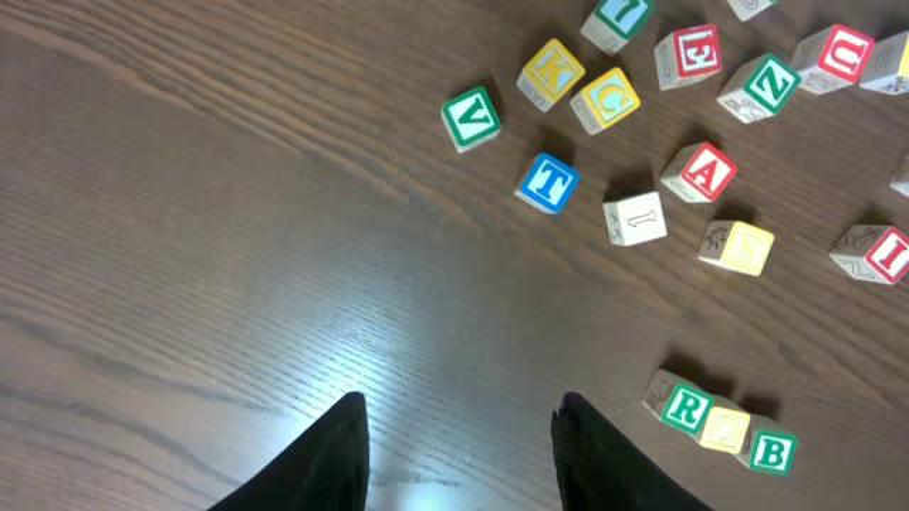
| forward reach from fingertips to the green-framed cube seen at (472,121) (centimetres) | 23 |
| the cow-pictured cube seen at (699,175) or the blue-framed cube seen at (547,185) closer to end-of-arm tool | blue-framed cube |
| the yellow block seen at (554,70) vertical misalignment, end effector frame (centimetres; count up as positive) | 5 |
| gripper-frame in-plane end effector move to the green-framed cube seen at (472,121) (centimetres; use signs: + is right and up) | (1, 2) |
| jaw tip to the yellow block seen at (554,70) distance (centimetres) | 26 |
